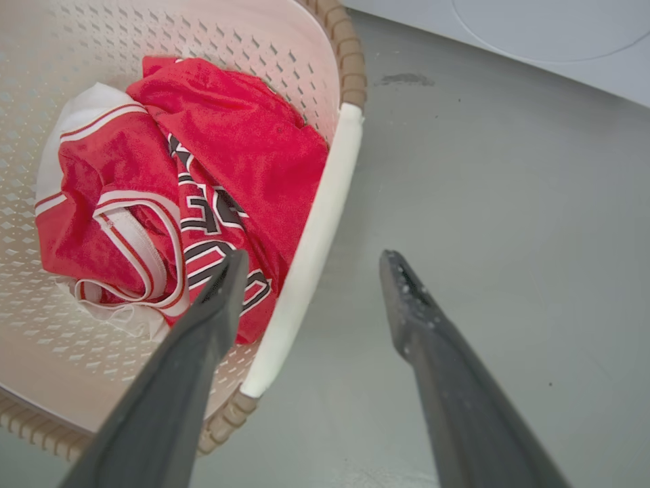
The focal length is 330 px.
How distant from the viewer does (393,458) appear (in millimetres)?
270

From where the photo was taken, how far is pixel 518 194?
280 mm

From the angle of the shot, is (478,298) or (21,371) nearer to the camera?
(21,371)

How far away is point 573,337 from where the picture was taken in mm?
266

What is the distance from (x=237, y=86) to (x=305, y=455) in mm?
293

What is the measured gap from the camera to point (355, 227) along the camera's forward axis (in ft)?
0.953

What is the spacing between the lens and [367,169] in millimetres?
294

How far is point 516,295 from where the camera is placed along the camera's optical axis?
0.273 meters

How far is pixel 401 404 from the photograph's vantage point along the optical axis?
27.3 centimetres

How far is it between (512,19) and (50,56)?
0.356 metres

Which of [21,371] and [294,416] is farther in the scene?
[294,416]

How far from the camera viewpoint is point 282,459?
27.7 cm

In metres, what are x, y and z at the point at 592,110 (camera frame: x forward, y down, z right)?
(0.279, -0.109, 0.219)

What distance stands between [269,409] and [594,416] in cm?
25.3

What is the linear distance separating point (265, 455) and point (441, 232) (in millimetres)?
237

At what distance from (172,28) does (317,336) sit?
0.851 feet

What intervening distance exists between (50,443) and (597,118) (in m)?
0.416

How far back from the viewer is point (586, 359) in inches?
10.39

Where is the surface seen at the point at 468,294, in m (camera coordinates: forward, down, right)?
(0.277, 0.041, 0.115)

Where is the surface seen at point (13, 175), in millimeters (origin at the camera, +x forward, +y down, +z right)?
(258, -57, -259)
